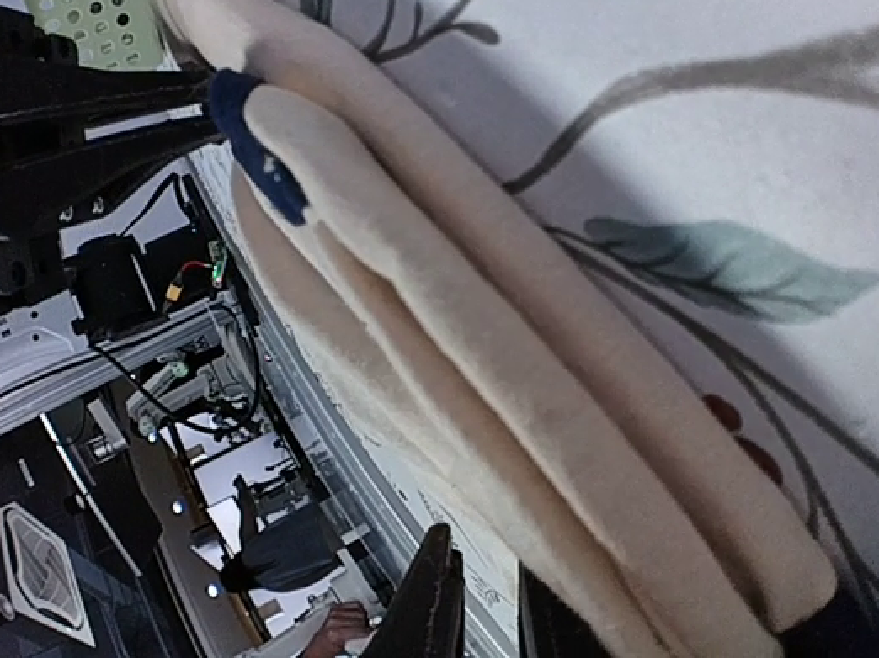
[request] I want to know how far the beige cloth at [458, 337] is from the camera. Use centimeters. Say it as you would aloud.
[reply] six centimetres
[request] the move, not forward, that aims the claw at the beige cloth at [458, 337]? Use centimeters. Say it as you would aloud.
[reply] zero centimetres to the left and six centimetres up
